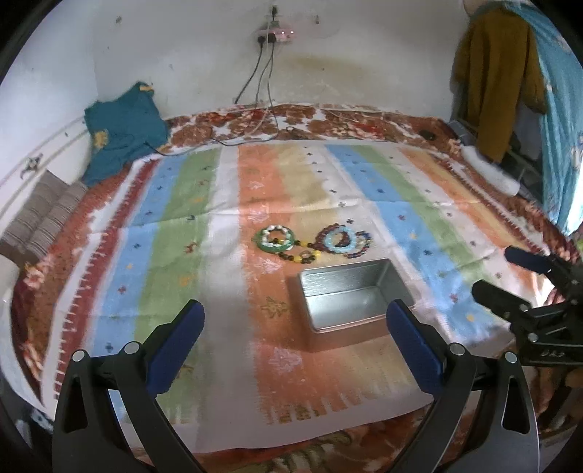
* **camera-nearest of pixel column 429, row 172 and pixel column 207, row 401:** pixel column 207, row 401
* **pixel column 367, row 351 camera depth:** 271 millimetres
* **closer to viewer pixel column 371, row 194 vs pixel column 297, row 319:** pixel column 297, row 319
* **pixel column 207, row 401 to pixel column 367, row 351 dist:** 220 millimetres
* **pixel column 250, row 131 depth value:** 837 millimetres
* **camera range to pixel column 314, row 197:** 535 millimetres
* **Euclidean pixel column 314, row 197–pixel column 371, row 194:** 160 millimetres
